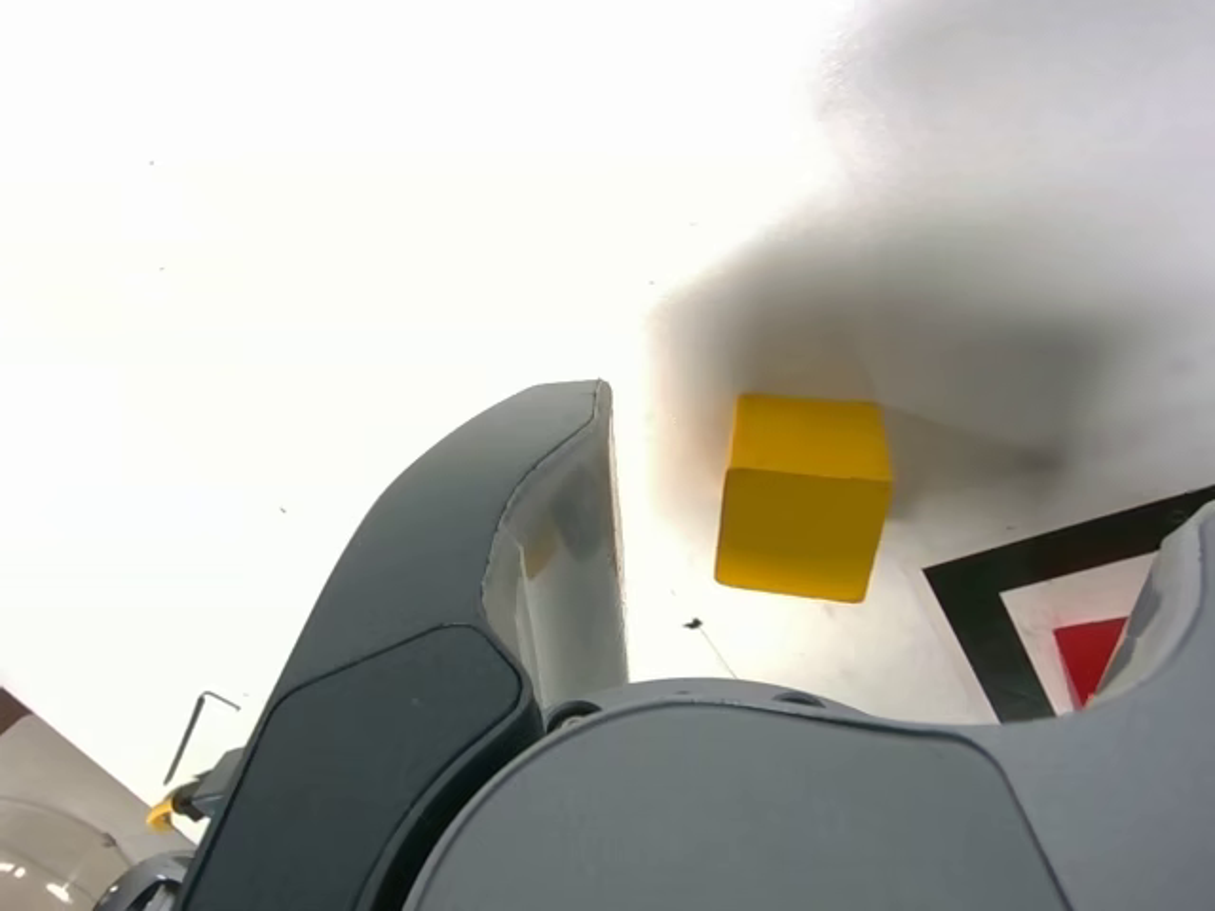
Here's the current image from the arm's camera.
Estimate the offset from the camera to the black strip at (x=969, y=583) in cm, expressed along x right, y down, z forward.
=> [11.7, 4.0, 23.5]
